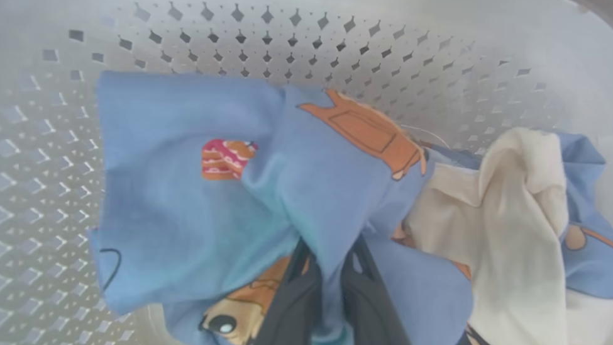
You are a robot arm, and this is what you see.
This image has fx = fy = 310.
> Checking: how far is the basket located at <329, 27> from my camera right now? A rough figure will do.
13 cm
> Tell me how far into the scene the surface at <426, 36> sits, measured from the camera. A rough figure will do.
14 cm
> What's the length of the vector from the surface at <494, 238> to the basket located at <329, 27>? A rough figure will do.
11 cm
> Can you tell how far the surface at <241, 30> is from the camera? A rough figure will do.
13 cm
